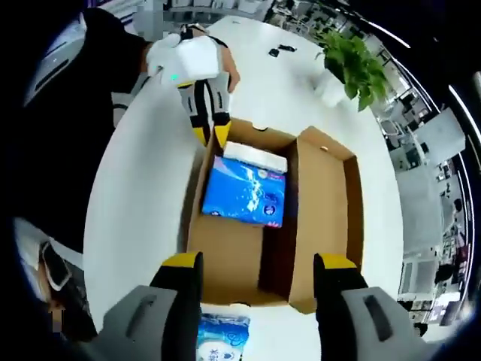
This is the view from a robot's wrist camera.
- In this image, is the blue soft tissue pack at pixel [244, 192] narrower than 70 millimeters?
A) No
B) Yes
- A) No
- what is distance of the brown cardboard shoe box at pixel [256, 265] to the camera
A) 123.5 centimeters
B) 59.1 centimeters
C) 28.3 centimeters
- C) 28.3 centimeters
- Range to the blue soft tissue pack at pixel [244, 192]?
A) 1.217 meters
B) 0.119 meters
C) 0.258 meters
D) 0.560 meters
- C) 0.258 meters
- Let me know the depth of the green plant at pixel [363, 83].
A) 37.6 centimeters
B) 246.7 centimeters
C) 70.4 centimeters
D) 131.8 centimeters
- A) 37.6 centimeters
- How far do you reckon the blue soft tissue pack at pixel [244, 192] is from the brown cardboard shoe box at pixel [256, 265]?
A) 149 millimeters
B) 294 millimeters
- A) 149 millimeters
